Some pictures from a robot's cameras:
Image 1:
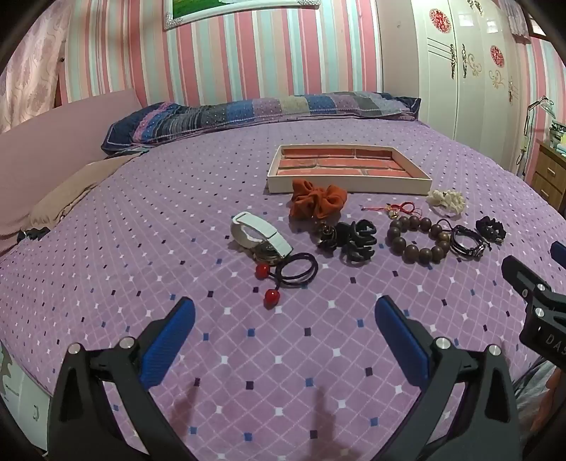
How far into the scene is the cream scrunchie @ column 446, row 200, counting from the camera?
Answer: Approximately 29 centimetres.
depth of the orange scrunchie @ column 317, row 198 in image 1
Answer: Approximately 28 centimetres.
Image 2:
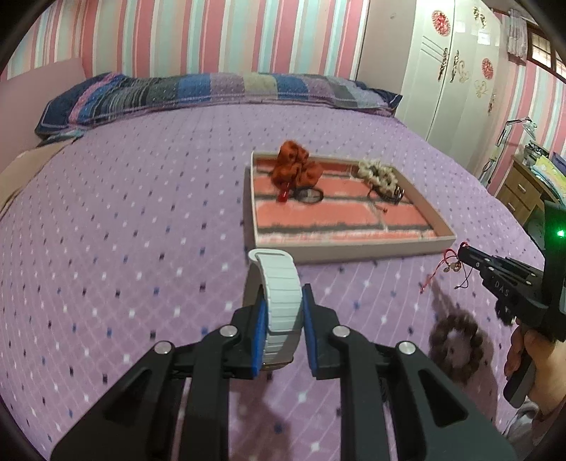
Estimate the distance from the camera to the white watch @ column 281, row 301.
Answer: Approximately 10 centimetres.
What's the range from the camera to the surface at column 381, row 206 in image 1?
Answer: Approximately 34 centimetres.
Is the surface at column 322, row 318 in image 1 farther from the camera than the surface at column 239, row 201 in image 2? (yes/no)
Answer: No.
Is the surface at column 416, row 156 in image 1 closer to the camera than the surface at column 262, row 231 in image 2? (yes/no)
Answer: No.
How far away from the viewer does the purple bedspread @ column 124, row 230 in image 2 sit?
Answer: Approximately 26 centimetres.
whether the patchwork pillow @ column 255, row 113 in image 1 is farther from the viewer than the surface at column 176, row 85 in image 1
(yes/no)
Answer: No.
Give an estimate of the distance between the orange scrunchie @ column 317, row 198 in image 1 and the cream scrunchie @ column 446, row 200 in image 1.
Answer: Approximately 23 centimetres.
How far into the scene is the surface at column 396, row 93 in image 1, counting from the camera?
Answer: Approximately 133 centimetres.
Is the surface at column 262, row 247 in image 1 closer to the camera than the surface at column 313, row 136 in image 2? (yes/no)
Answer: Yes.
